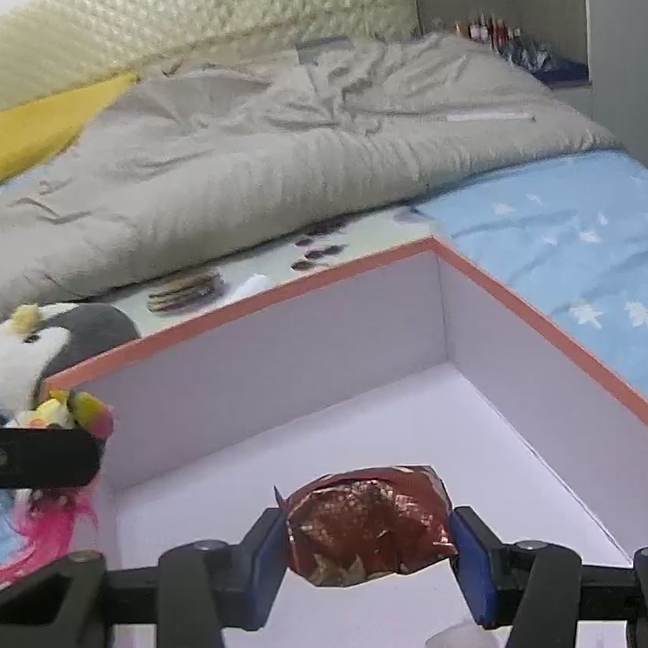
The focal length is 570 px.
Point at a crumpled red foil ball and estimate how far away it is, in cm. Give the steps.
Position in the image: (368, 528)
Edges: (357, 470), (378, 578)
Apparent span = sqrt((378 - 357)^2 + (578 - 470)^2) = 110 px
Actual span ≈ 2.8 cm
Depth = focal length * actual span / apparent span = 570 * 2.8 / 110 = 14.5 cm
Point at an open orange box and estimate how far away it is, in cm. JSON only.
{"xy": [626, 401], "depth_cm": 26.5}
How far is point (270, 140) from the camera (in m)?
0.73
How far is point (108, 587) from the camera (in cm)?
8.1
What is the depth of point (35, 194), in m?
0.87
